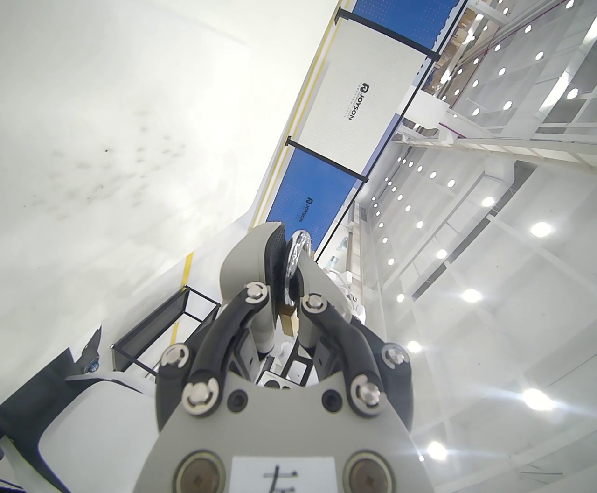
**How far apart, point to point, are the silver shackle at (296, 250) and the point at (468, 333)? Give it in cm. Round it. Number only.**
550

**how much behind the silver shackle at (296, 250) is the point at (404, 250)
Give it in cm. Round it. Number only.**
639

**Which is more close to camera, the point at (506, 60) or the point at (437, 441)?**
point at (437, 441)

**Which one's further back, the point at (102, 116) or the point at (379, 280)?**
point at (379, 280)

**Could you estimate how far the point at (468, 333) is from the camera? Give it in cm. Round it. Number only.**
411

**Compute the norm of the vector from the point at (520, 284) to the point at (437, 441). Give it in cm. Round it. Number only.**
320

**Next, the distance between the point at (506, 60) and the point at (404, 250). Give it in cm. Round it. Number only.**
543

